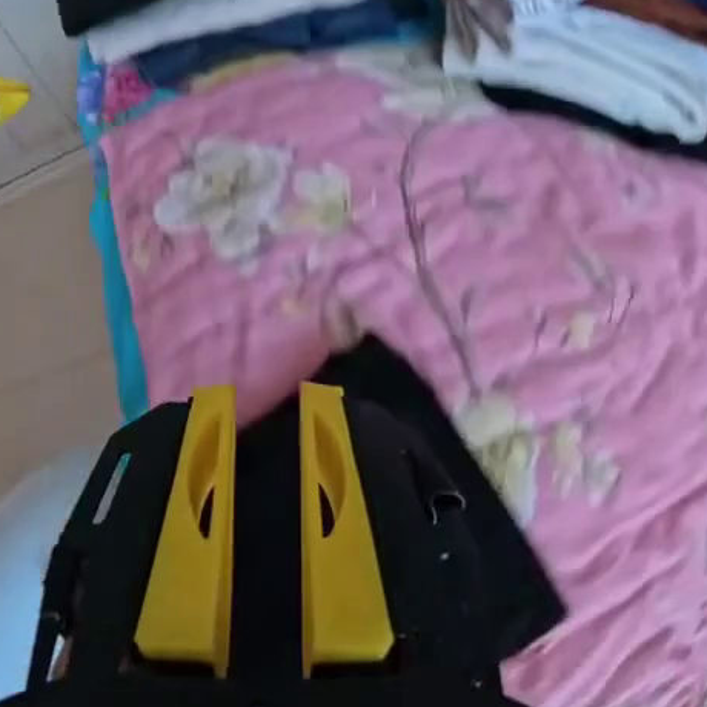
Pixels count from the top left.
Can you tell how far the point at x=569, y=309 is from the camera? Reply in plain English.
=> The camera sees the point at x=569, y=309 at a depth of 33.6 cm.
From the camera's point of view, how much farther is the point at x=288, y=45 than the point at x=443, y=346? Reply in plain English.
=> Seen from the camera, the point at x=288, y=45 lies further off than the point at x=443, y=346 by about 12.7 cm.
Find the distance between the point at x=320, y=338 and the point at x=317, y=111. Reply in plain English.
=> The 3D distance between the point at x=320, y=338 and the point at x=317, y=111 comes to 25.2 cm.
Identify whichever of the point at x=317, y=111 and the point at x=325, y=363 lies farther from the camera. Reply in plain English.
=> Looking at the point at x=317, y=111 and the point at x=325, y=363, the one further back is the point at x=317, y=111.
